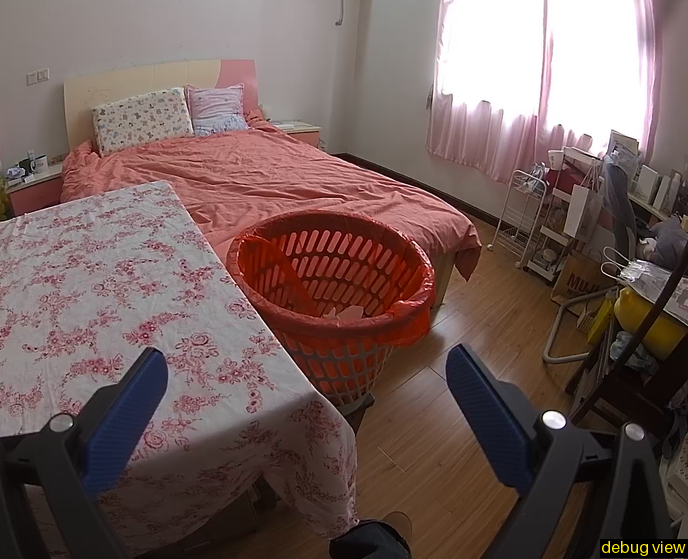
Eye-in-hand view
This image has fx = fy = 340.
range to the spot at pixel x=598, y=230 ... 1.48 m
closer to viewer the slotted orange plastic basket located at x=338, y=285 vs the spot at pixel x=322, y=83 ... the slotted orange plastic basket located at x=338, y=285
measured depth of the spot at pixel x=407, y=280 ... 0.51 m
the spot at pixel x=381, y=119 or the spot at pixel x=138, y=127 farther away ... the spot at pixel x=381, y=119
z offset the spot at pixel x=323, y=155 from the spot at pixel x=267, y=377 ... 1.55 m
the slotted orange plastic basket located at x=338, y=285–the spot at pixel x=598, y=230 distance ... 1.69 m
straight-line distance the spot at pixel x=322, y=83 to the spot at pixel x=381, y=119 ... 0.66 m
